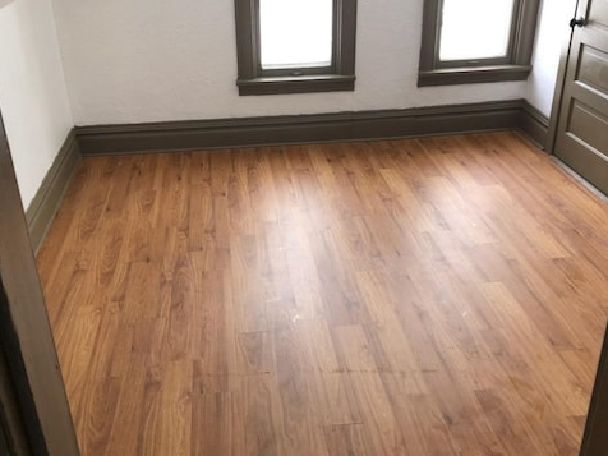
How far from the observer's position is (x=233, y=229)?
3195 mm

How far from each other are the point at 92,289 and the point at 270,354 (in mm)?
861

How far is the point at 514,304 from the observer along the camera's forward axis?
2.65 m

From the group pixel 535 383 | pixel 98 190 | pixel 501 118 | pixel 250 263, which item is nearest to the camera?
pixel 535 383

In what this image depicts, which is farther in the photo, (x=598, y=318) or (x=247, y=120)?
(x=247, y=120)

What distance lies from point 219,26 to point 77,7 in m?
0.79

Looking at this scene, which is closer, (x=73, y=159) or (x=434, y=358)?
(x=434, y=358)

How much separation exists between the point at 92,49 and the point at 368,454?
281cm

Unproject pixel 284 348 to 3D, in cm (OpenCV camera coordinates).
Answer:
(-7, 43, 239)

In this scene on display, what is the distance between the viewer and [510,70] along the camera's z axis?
4.17 metres

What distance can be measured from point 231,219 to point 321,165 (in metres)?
0.82

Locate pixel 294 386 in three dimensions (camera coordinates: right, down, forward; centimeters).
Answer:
(-3, 52, 222)

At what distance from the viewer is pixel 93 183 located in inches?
145

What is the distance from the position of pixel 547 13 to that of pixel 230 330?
2.75m

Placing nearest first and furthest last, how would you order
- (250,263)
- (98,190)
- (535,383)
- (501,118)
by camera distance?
(535,383)
(250,263)
(98,190)
(501,118)

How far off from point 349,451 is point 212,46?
8.53 ft

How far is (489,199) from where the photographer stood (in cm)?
348

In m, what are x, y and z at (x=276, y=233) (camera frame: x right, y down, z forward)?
(-0.13, 0.02, 3.16)

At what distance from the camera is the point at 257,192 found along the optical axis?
3.57 meters

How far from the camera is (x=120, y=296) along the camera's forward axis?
8.80 ft

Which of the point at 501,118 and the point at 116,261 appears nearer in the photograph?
the point at 116,261

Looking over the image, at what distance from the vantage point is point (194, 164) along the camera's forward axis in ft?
12.8

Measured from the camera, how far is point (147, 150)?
13.3 ft
